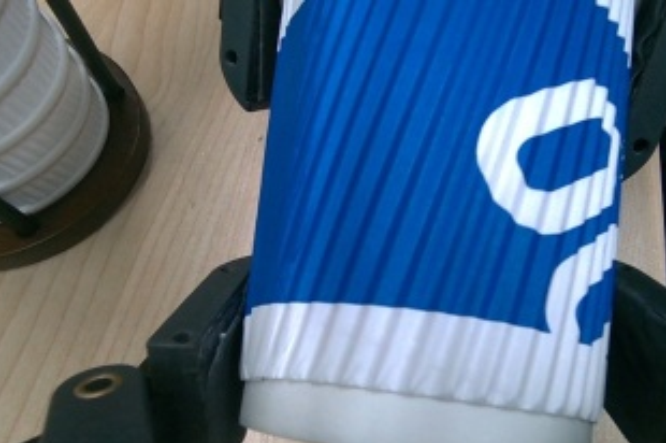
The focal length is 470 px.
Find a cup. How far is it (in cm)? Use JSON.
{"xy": [430, 306], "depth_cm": 6.1}
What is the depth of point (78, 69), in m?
0.166
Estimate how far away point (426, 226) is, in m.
0.061
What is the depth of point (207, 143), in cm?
19.7
